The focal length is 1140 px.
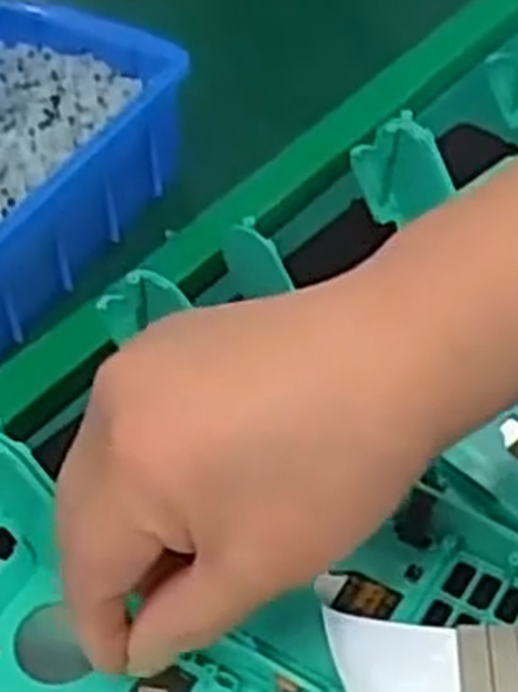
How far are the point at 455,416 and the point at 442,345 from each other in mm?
17

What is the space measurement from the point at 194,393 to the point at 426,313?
2.27 inches

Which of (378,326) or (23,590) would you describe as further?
(23,590)

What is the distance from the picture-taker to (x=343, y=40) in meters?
0.605

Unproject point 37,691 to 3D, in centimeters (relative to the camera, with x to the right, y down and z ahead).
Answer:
(-6.3, 9.9, 31.7)

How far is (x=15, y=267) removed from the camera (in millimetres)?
384

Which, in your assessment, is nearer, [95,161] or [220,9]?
[95,161]

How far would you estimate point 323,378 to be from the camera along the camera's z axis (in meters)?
0.267

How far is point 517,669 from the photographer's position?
30.5 cm

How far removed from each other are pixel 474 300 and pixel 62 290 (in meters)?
0.191

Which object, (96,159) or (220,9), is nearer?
(96,159)

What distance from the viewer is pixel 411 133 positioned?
1.318 feet

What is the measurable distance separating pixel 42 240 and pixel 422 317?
169 mm

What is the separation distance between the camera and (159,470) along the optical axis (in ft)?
0.852

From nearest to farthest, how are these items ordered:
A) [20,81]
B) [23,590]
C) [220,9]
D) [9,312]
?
[23,590], [9,312], [20,81], [220,9]

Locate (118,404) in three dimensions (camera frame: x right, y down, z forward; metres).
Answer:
(-0.034, 0.014, 0.273)

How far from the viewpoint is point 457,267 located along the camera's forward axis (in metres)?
0.275

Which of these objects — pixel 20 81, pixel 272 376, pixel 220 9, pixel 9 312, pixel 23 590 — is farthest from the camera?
pixel 220 9

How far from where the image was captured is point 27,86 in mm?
459

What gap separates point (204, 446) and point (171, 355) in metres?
0.034

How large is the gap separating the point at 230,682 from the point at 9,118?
247mm

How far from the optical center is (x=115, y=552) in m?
0.268

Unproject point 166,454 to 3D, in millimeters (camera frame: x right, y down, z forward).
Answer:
(-21, 25, 261)
